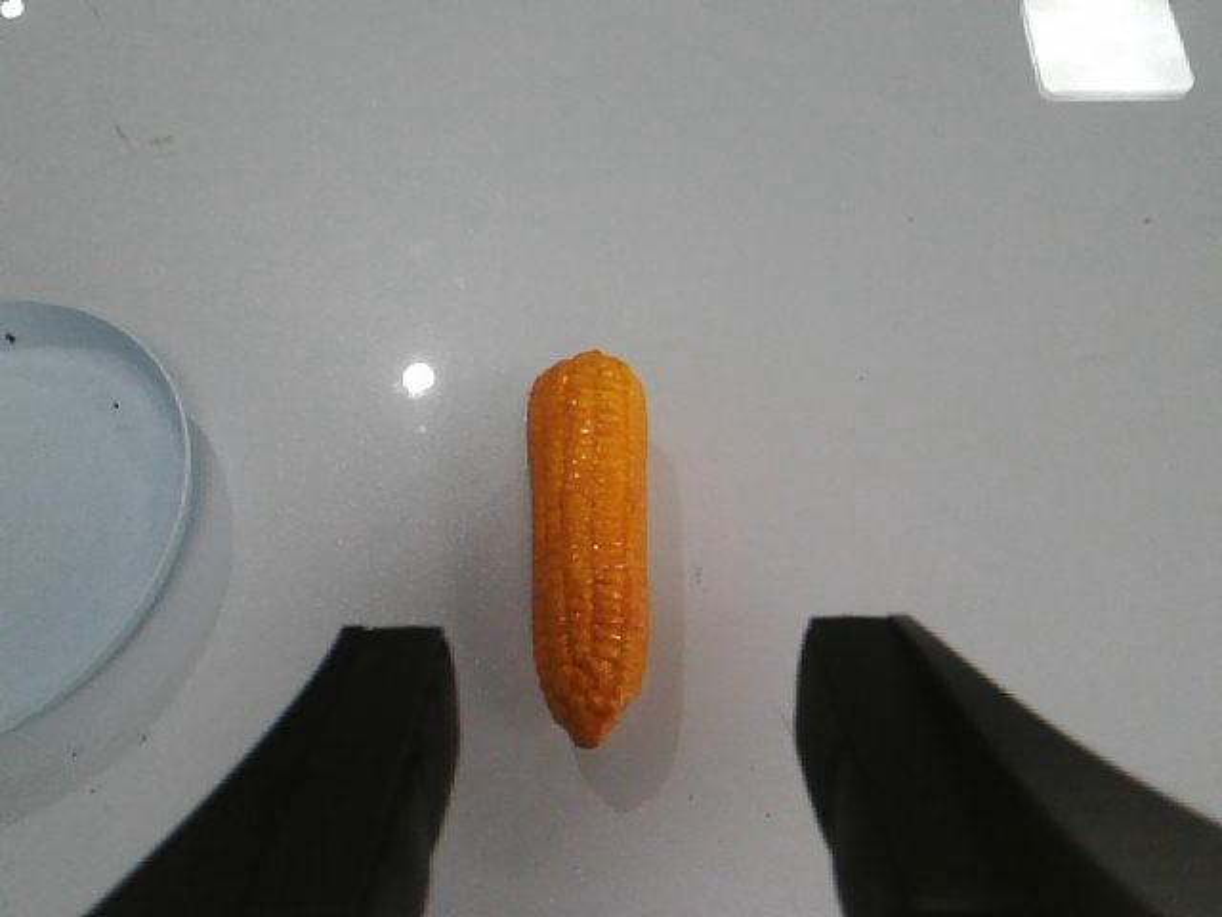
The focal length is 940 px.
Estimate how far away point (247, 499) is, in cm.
36.3
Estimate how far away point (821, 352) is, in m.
0.379
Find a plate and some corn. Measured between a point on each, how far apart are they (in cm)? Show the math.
Plate: pixel (96, 440), depth ≈ 37.7 cm
Corn: pixel (587, 425), depth ≈ 31.9 cm
Gap in the image plane ≈ 19.6 cm
Depth gap = 37.7 − 31.9 = 5.8 cm
Straight-line distance = √(gap in the image plane² + depth gap²) = √(19.6² + 5.8²) = 20.4 cm
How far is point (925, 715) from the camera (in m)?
0.094
